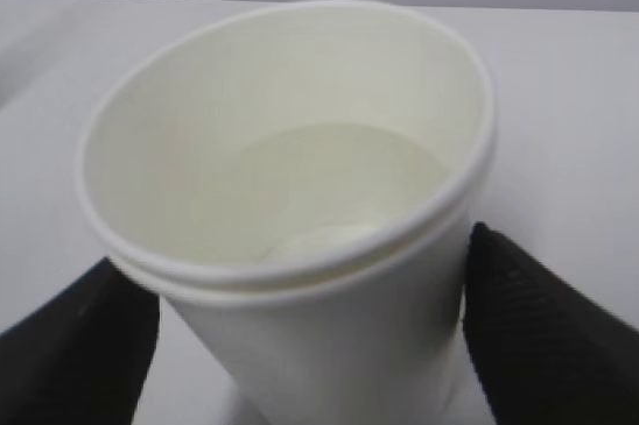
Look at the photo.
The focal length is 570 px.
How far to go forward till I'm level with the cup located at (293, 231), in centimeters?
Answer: 3.9 centimeters or so.
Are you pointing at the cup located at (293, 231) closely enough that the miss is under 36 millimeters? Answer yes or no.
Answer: yes
